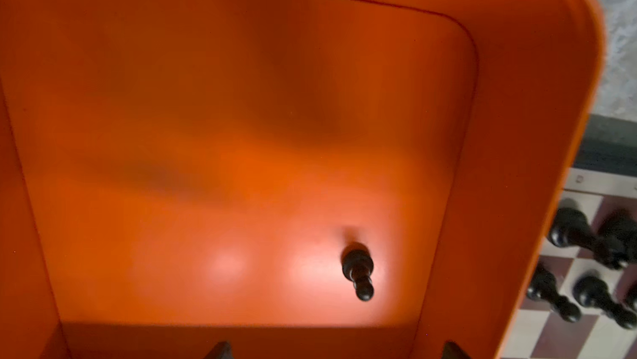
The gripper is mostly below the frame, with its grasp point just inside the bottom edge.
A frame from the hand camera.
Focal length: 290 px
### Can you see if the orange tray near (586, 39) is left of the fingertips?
no

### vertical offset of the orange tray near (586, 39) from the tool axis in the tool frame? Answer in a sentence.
The up/down offset of the orange tray near (586, 39) from the tool axis, in the gripper's frame, is 8.7 centimeters up.

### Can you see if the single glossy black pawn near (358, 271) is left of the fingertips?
no

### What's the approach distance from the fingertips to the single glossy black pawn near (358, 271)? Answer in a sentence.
The axial distance from the jaws to the single glossy black pawn near (358, 271) is 4.3 centimeters.

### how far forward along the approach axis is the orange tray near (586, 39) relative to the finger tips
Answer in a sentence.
In the pointing direction, the distance still to close between the jaws and the orange tray near (586, 39) is 1.5 centimeters.

